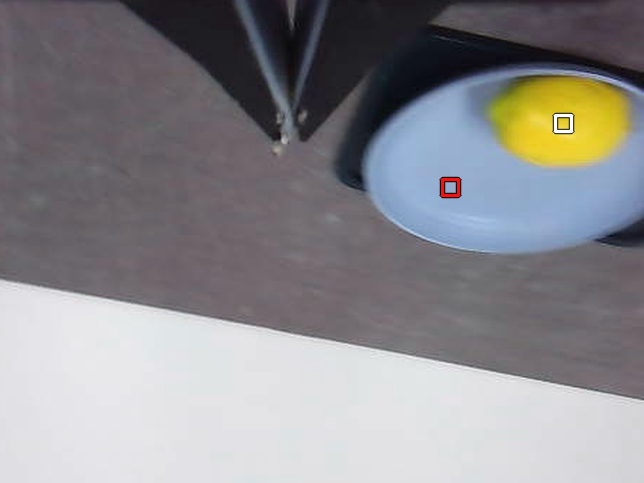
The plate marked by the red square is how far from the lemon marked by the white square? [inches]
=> 5.4
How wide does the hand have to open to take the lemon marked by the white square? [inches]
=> 2.0
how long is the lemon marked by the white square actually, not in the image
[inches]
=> 3.0
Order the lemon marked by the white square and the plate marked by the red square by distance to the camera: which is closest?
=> lemon
